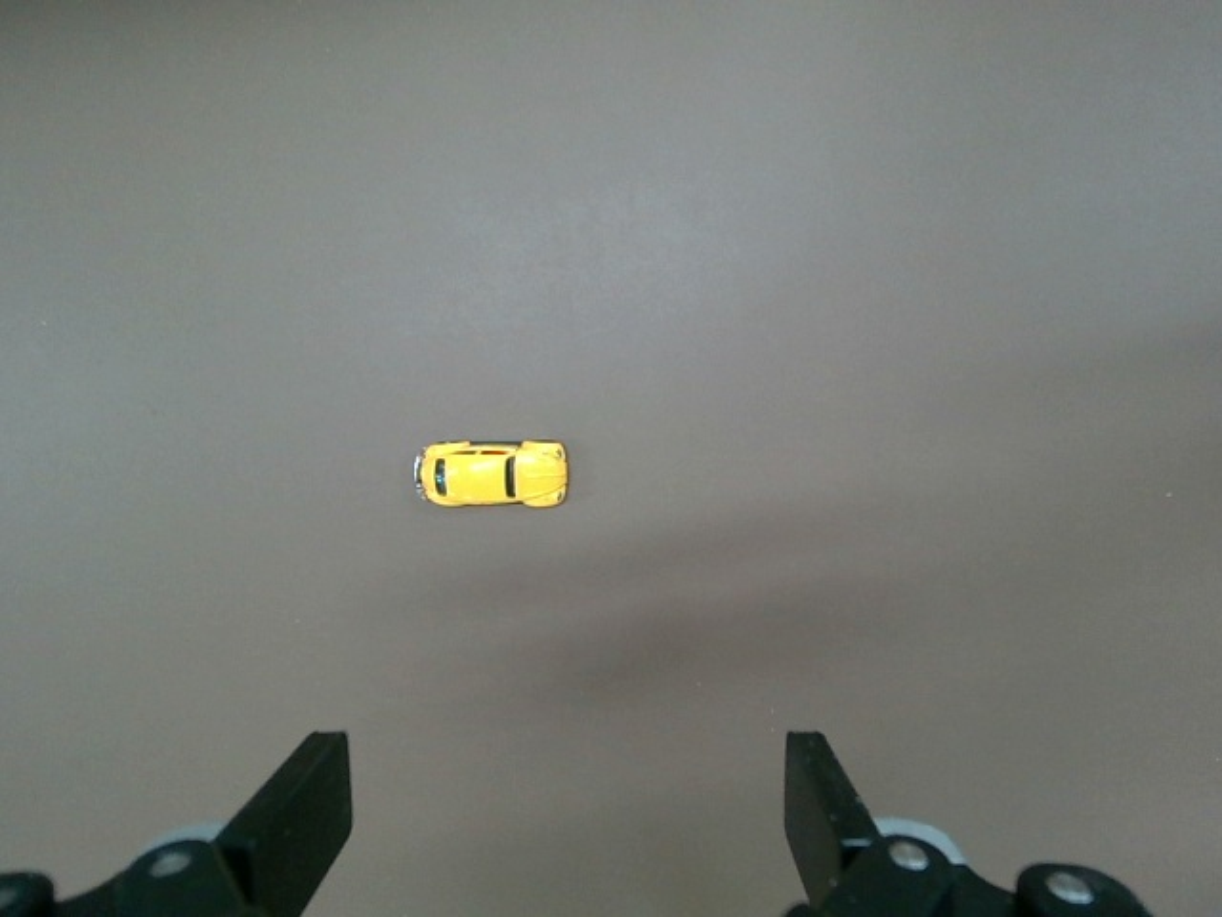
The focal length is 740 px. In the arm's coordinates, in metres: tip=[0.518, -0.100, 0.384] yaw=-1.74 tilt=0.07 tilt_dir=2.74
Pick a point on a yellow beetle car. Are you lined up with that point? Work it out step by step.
Yellow beetle car: at (464, 472)
Spot straight below the gripper: (611, 469)
Offset right in the picture ≈ -0.101 m
Offset up in the picture ≈ 0.006 m
Picture right, in the arm's axes = (cos(yaw), sin(yaw)) = (cos(-1.74), sin(-1.74)) = (-0.168, -0.986)
Picture up, in the arm's axes = (-sin(yaw), cos(yaw)) = (0.986, -0.168)
Move = offset right · picture right + offset up · picture up = -0.101 · (-0.168, -0.986) + 0.006 · (0.986, -0.168) = (0.023, 0.099) m
Goal = tip + move = (0.518, -0.100) + (0.023, 0.099) = (0.541, -0.001) m
Length of the move = √(0.023² + 0.099²) = 0.102 m
Lined up (within 0.02 m)? 0.102 ≥ 0.02, so no
